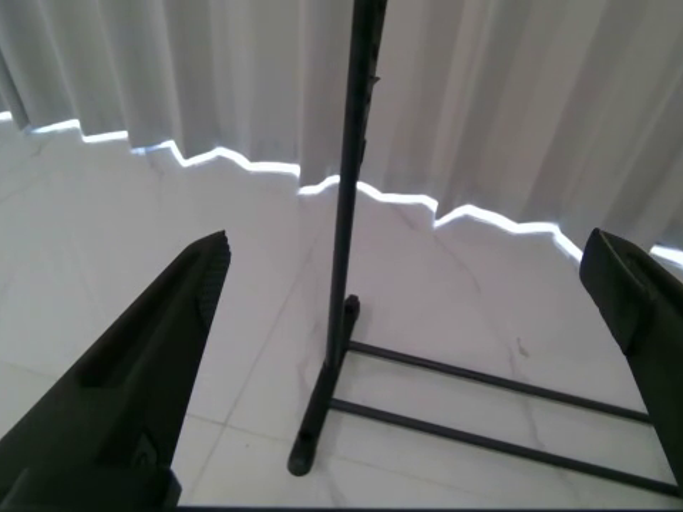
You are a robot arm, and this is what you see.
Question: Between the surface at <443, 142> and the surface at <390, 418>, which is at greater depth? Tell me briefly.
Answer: The surface at <443, 142> is further.

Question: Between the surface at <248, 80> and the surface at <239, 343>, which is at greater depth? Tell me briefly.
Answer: The surface at <248, 80> is further.

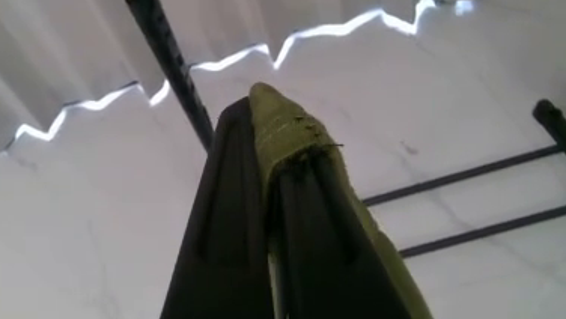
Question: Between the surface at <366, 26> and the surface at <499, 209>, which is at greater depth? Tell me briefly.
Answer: The surface at <366, 26> is further.

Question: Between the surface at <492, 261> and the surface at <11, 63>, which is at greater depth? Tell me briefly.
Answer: The surface at <11, 63> is further.

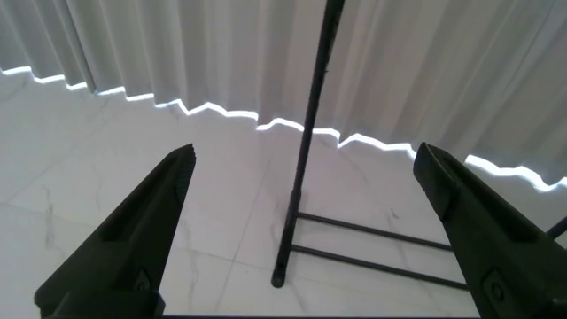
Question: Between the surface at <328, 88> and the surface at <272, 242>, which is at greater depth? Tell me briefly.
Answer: The surface at <328, 88> is further.

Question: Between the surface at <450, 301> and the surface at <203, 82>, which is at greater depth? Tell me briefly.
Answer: The surface at <203, 82> is further.

